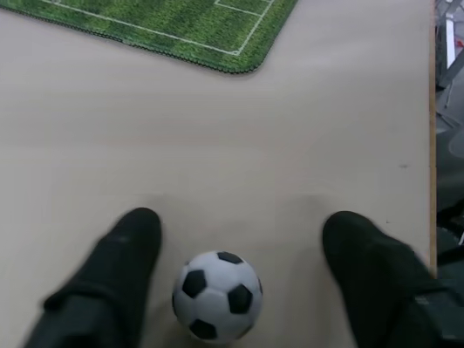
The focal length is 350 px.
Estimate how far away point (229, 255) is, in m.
0.091
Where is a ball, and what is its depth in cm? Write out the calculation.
Pixel: (217, 296)
Opposite edges: (217, 251), (217, 344)
Span in pixels = 344 − 251 = 93 px
Physical span ≈ 2.3 cm
Depth = focal length × physical span / span in pixels = 350 × 2.3 / 93 = 8.7 cm
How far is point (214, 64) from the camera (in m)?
0.178
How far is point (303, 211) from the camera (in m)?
0.122
